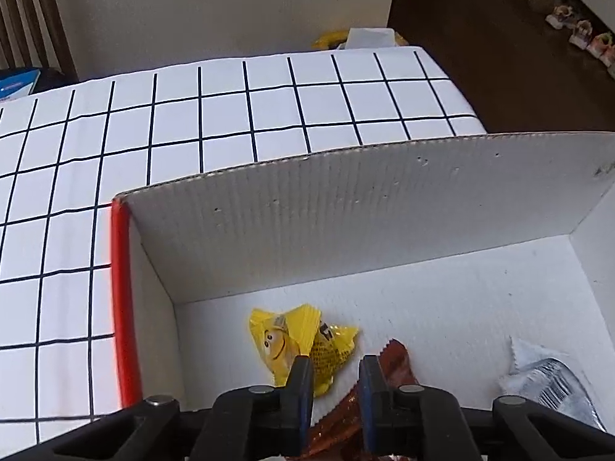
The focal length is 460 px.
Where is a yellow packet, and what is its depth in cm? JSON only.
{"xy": [290, 334], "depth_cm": 21.8}
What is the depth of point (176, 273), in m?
0.23
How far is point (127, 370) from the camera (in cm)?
13.8
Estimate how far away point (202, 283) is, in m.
0.24
